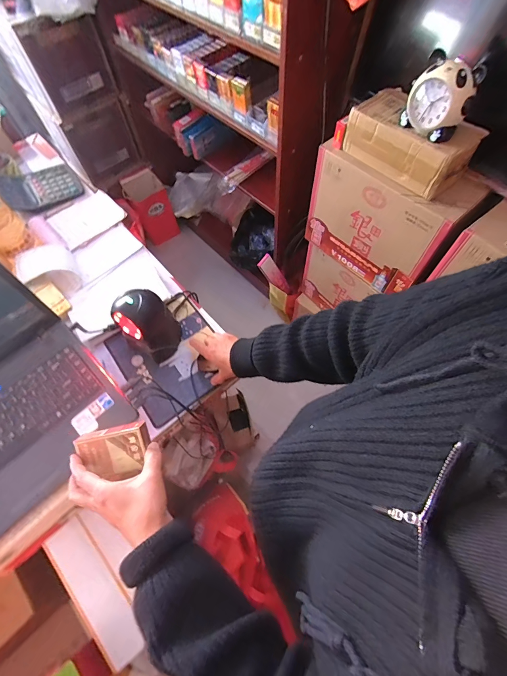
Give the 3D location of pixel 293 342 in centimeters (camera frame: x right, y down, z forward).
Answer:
(6.1, 0.8, 48.2)

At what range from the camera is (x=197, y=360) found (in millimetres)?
666

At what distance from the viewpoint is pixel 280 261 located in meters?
1.385

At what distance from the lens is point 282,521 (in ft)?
1.144

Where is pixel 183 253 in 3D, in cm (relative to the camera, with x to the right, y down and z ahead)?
(-44.9, -54.3, 202.6)

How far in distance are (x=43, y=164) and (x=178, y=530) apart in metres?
1.158

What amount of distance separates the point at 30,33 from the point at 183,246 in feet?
3.480

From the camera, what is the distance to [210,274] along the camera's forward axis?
2.050 meters

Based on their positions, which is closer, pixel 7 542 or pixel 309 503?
pixel 309 503

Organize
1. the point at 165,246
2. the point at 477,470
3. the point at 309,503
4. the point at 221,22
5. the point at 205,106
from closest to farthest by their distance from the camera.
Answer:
the point at 477,470
the point at 309,503
the point at 221,22
the point at 205,106
the point at 165,246

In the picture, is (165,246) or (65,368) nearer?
(65,368)

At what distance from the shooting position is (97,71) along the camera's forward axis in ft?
4.569

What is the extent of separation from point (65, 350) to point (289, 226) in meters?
0.950

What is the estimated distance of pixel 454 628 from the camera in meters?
0.141

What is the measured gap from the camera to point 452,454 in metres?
0.165

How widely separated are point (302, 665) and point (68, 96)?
192.3 centimetres

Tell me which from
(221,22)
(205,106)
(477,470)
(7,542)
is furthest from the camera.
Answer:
(205,106)

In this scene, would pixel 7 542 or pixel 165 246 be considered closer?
pixel 7 542

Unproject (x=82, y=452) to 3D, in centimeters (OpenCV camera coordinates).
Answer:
(-21.9, 14.7, 40.4)

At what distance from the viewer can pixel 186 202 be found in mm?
2019

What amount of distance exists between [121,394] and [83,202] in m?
0.625

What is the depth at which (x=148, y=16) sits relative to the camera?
108.0cm

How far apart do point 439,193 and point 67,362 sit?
2.709 ft
